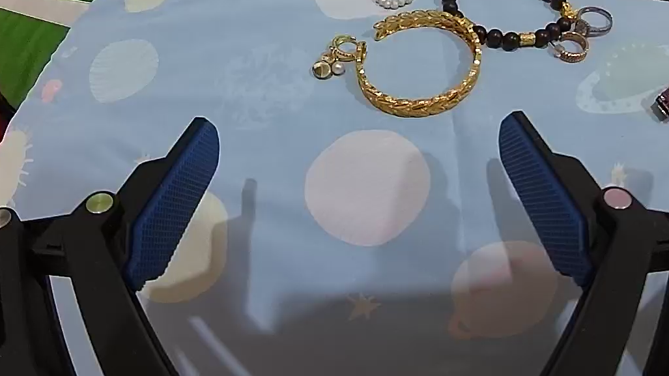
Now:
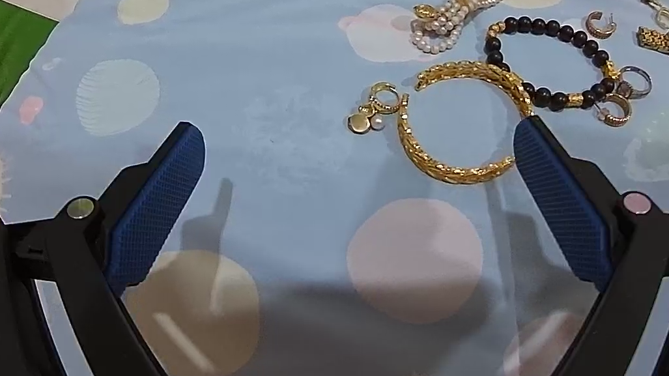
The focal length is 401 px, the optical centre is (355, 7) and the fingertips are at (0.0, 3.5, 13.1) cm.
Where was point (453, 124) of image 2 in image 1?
[407, 65]
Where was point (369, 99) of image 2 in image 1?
[330, 49]
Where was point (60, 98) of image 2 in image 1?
[76, 77]
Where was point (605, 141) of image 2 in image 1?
[561, 77]
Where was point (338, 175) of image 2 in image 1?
[299, 112]
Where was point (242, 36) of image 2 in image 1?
[227, 10]
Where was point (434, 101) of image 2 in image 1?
[392, 48]
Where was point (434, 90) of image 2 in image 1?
[392, 38]
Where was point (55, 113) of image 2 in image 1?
[71, 90]
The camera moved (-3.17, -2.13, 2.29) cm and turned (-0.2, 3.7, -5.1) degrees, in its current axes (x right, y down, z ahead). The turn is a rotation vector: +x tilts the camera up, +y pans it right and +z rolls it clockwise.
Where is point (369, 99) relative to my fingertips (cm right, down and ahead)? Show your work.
Match in image 1: (330, 49)
Lens distortion: small
Corrected for the turn = (330, 49) rotated by (0.2, -3.7, 5.1) degrees = (300, 44)
Disparity in x = 300 - 369 = -69 px
Pixels from centre = 300 - 355 = -55 px
Depth = (focal length * move right - pixels from centre * move ahead) / disparity = (401 * (-3.17) - (-55) * 2.29) / (-69) = (-1271.17 - (-125.95)) / (-69) = -1145.22 / (-69) = 16.6 cm
Right of the camera = (x - centre x) * depth / focal length = (369 - 355) * 16.6 / 401 = 0.6 cm
Down from the camera = (y - centre y) * depth / focal length = (99 - 7) * 16.6 / 401 = 3.8 cm
Offset = (right, down, depth) - fingertips = (0.6, 3.8, 16.6) - (0.0, 3.5, 13.1) = (0.6, 0.3, 3.5) cm
Between the fingers? no
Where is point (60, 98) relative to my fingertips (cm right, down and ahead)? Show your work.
Match in image 1: (76, 77)
Lens distortion: too large to triangulate
Depth ~ 16.5 cm
Right of the camera ~ -15.5 cm
Down from the camera ~ 4.8 cm
Offset = (right, down, depth) - fingertips = (-15.5, 4.8, 16.5) - (0.0, 3.5, 13.1) = (-15.5, 1.3, 3.4) cm
Between the fingers? no
